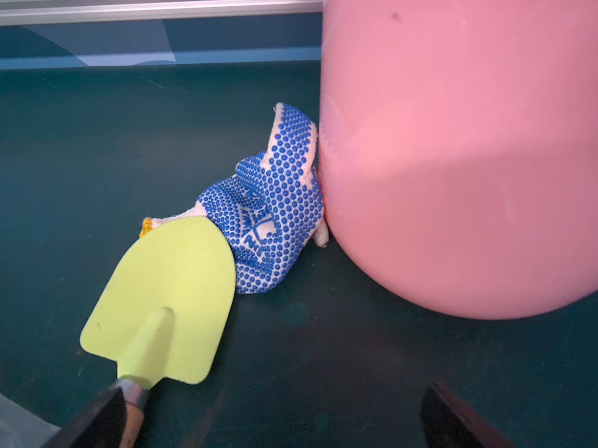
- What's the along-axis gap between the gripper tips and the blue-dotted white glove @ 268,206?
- Approximately 11.1 centimetres
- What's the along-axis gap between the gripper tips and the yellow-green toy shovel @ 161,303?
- Approximately 7.6 centimetres
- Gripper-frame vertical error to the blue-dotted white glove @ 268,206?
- 2.2 centimetres up
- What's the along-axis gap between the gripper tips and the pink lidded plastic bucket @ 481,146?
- Approximately 4.1 centimetres
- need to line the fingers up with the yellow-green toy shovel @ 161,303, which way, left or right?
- Left
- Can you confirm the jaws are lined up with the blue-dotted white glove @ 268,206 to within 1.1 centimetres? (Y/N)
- N
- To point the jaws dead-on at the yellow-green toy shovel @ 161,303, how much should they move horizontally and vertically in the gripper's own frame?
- 6.2 centimetres to the left and 2.0 centimetres down
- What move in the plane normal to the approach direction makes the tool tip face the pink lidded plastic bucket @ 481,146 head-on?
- 6.9 centimetres to the right and 6.9 centimetres up
